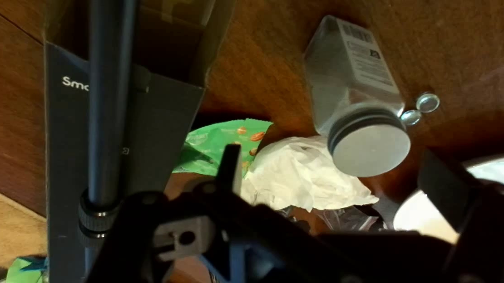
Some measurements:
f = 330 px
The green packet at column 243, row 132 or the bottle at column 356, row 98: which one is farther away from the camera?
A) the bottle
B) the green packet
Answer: B) the green packet
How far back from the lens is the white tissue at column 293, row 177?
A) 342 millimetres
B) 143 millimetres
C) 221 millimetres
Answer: A) 342 millimetres
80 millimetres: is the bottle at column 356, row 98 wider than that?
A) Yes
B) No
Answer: B) No
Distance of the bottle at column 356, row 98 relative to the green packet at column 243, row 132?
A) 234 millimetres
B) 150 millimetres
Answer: B) 150 millimetres
